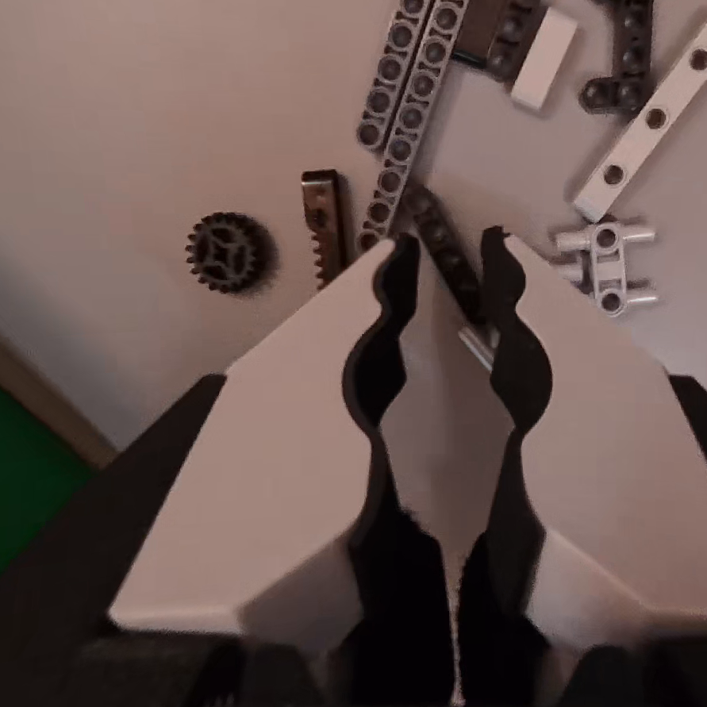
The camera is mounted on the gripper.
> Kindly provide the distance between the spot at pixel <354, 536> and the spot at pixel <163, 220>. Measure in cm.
Somewhere around 13.1 cm.
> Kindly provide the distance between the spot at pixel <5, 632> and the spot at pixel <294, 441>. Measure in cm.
Somewhere around 3.5 cm.
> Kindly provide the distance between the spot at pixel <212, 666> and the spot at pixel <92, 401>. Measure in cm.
Somewhere around 14.7 cm.
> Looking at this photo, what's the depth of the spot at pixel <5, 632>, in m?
Somewhere near 0.070 m.
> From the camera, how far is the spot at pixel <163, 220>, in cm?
Estimated at 18.0 cm.
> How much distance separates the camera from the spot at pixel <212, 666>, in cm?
Looks like 6.5 cm.
